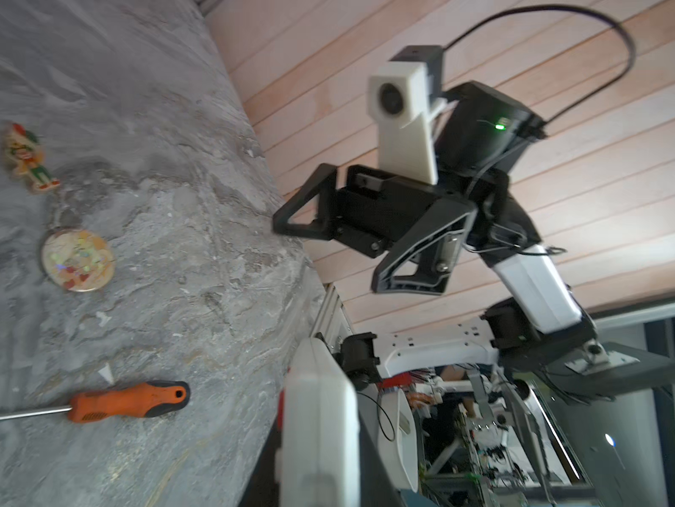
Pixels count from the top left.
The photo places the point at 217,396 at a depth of 0.350 m.
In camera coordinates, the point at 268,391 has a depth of 0.444 m.
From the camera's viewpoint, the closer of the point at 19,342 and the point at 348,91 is the point at 19,342.
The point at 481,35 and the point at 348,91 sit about 0.287 m from each other.
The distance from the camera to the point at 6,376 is 0.185 m.
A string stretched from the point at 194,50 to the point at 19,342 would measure 0.560 m.
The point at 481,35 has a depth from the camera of 0.625 m.
